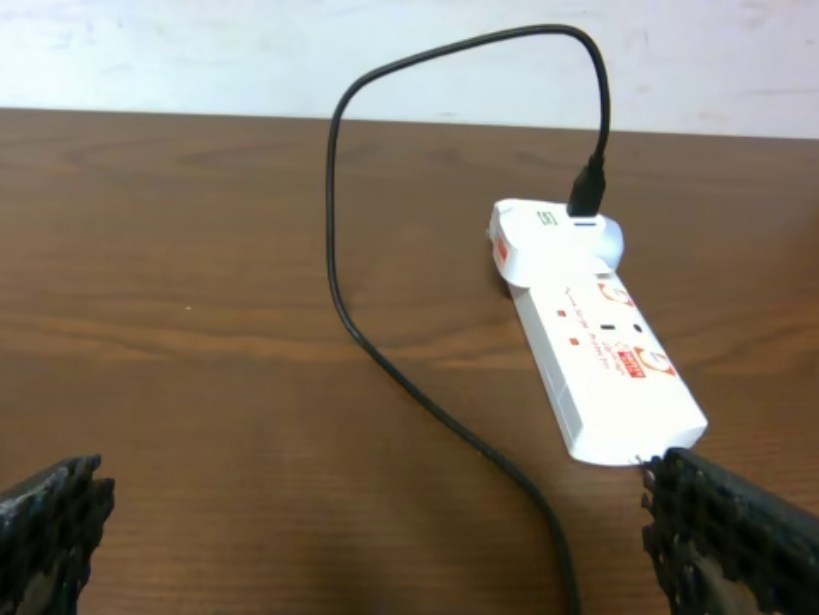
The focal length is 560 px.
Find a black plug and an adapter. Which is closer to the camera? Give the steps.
Black plug: at (586, 195), depth: about 30.7 cm
Adapter: at (628, 412), depth: about 23.8 cm
Depths: 23.8 < 30.7
Answer: adapter
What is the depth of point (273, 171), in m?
0.471
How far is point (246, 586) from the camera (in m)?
0.204
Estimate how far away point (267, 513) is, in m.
0.227
